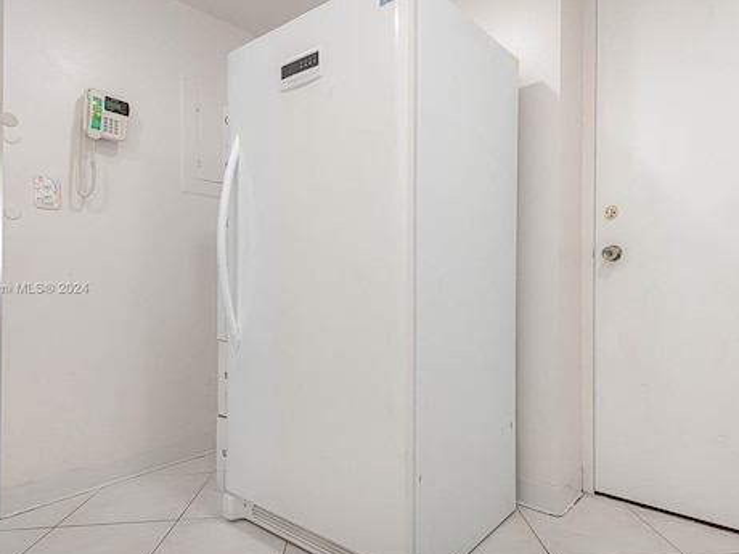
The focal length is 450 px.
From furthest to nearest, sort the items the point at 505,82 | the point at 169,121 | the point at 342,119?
the point at 169,121 > the point at 505,82 > the point at 342,119

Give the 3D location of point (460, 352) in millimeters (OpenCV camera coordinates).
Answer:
(280, 230, 1343)

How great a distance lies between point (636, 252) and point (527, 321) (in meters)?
0.49

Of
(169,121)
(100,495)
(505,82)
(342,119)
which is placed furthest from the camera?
(169,121)

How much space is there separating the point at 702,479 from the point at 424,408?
113 cm

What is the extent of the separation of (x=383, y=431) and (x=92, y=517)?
4.09ft

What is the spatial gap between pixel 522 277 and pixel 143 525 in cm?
166

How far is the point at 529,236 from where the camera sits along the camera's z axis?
1712mm

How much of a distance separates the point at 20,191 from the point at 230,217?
2.74ft

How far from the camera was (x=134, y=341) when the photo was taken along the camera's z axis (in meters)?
2.11

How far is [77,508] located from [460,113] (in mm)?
1996

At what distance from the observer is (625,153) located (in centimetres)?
169

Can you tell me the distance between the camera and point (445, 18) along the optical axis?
1.28 metres

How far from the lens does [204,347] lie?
239cm

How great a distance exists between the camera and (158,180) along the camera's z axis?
86.9 inches

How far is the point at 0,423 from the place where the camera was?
173 centimetres

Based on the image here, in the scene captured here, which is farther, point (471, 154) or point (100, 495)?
point (100, 495)

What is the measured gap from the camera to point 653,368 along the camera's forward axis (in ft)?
5.27

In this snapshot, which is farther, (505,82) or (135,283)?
(135,283)

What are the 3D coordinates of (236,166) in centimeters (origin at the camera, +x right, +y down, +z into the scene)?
(-45, -38, 160)

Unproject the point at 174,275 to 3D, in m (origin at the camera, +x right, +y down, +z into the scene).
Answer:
(-0.95, 0.00, 2.27)

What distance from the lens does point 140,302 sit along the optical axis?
2.14m

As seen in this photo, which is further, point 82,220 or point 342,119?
point 82,220
